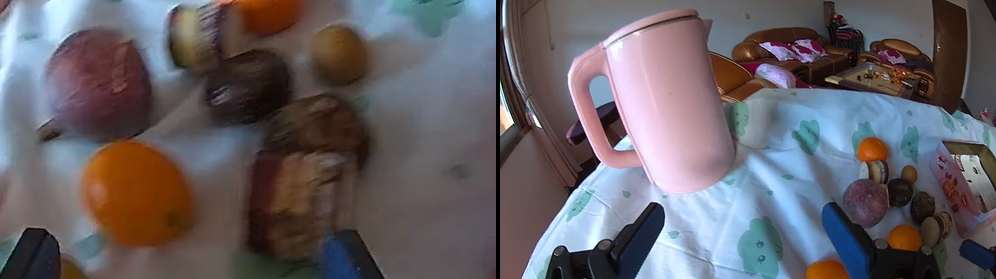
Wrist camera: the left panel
In reality, the round orange mandarin near [135, 193] is 4.0cm wide.
In this photo, of the dull purple passion fruit near [99, 82] and the round orange mandarin near [135, 193], the one closer to the camera is the round orange mandarin.
The estimated distance from the round orange mandarin near [135, 193] to the dull purple passion fruit near [99, 82] is 5.5cm.
